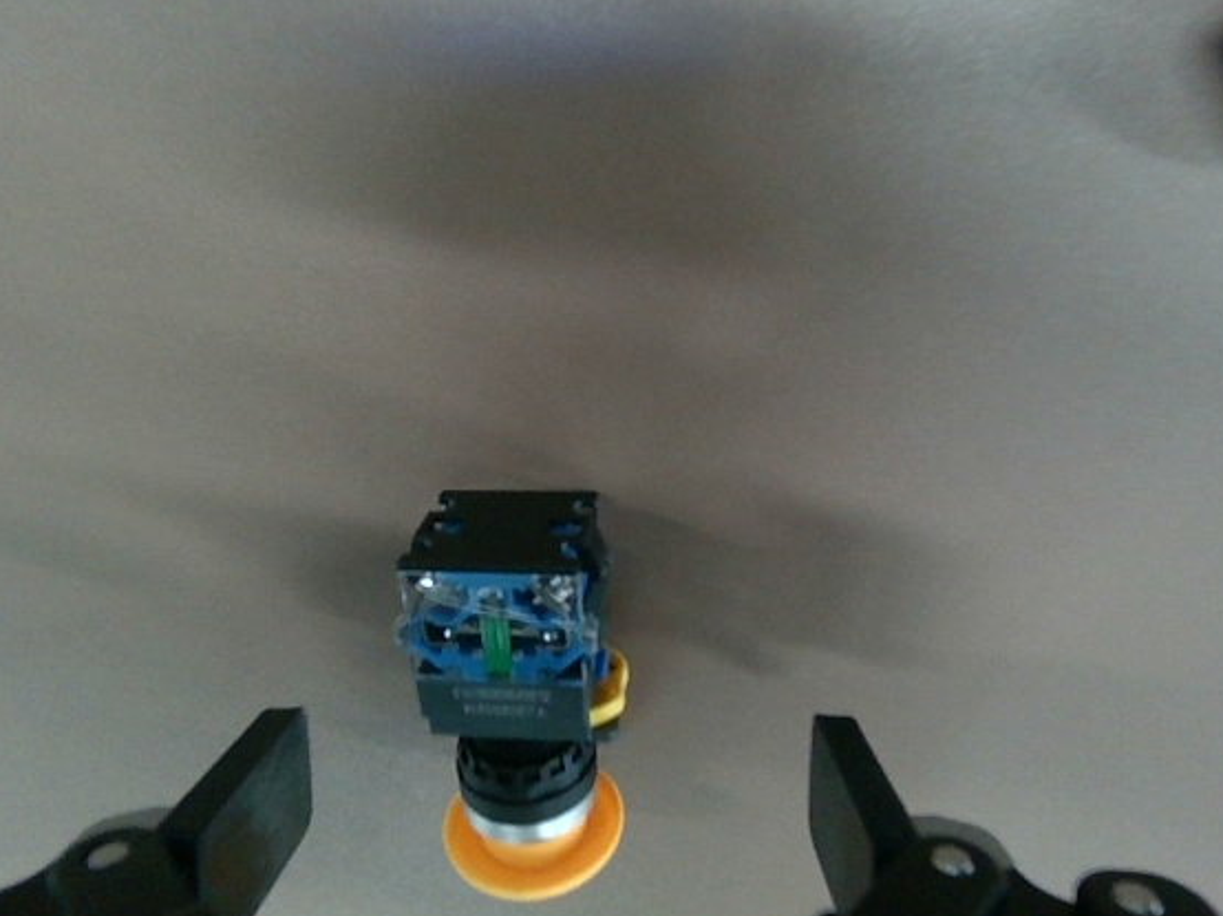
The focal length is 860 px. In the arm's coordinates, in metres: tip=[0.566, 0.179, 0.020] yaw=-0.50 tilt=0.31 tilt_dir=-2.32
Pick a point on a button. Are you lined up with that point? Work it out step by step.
Button: pixel (513, 718)
Spot straight below the gripper: (567, 733)
Gap right in the image: about -0.010 m
Gap up in the image: about 0.005 m
Image right, in the arm's axes = (cos(yaw), sin(yaw)) = (cos(-0.50), sin(-0.50)) = (0.878, -0.479)
Image up, in the arm's axes = (-sin(yaw), cos(yaw)) = (0.479, 0.878)
Move = gap right * image right + gap up * image up = -0.010 * (0.878, -0.479) + 0.005 * (0.479, 0.878) = (-0.006, 0.009) m
Target = tip + move = (0.566, 0.179) + (-0.006, 0.009) = (0.560, 0.188) m
Length of the move = sqrt((-0.006)^2 + 0.009^2) = 0.011 m
Lined up (within 0.02 m)? 0.011 < 0.02, so yes
